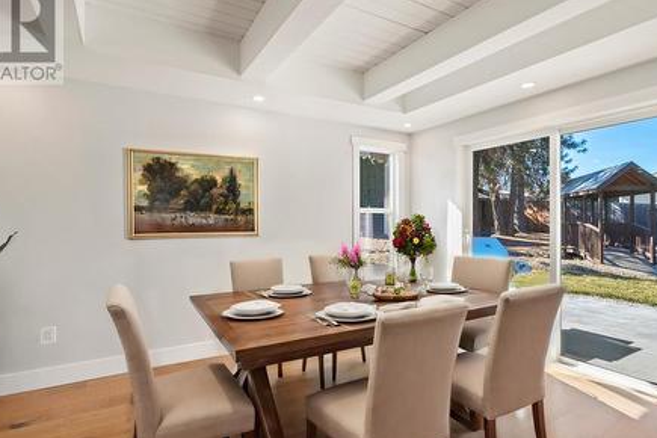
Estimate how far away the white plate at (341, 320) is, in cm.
190.2
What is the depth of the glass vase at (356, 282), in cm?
242.4
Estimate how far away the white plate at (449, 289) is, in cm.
260.4
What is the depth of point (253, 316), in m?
1.96
